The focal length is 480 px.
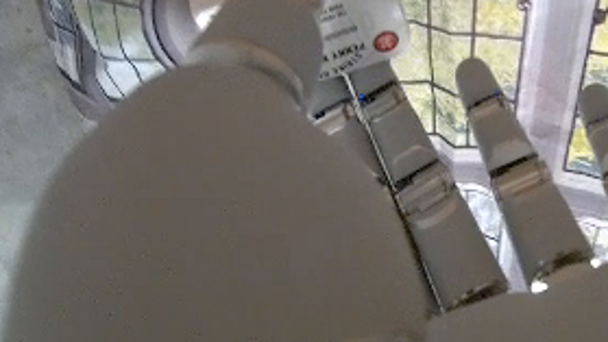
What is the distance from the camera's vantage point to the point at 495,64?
495 millimetres

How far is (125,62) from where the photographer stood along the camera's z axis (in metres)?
0.756

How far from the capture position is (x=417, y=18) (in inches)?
20.59

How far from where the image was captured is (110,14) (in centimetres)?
72.8

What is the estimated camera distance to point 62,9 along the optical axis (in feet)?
2.689

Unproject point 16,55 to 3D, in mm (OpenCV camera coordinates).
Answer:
(-450, -172, 937)

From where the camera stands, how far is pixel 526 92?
492mm

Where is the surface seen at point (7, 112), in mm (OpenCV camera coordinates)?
(-469, -88, 948)

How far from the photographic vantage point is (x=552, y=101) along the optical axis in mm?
480

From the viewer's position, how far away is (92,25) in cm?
75.6

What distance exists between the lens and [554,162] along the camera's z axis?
511 mm
